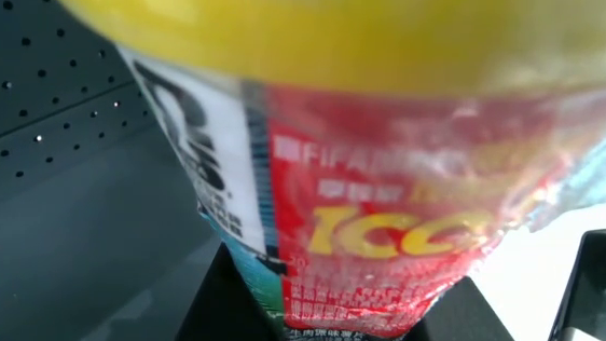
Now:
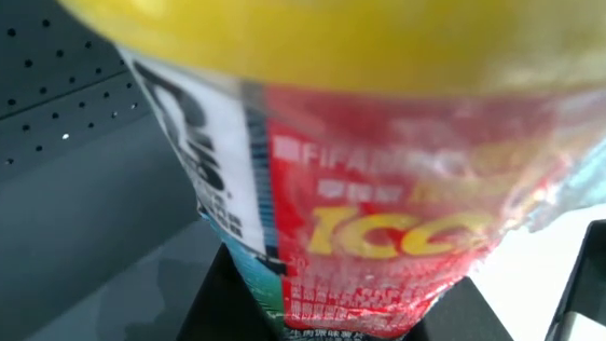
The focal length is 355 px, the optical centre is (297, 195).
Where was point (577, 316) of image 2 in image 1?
[575, 332]
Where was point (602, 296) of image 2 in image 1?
[598, 310]
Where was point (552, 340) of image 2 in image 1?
out of view
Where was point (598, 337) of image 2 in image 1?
out of view
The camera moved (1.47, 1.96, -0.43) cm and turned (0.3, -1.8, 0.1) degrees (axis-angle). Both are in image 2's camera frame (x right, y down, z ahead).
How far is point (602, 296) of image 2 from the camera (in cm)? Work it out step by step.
Same point in image 1: (598, 310)
Lens distortion: small
Without the rotation = (598, 310) rotated by (-0.3, 1.8, -0.1) degrees = (618, 315)
Disparity in y = 315 - 296 = 19 px
Pixels from centre = 315 - 195 = 120 px
Depth = (focal length × move down - pixels from centre × move ahead) / disparity = (355 × 1.96 - 120 × (-0.43)) / 19 = (695.8 - (-51.6)) / 19 = 747.4 / 19 = 39.3 cm
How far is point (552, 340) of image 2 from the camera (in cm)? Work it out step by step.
Same point in image 1: out of view, so can't triangulate
Depth by eye ≈ 36.6 cm
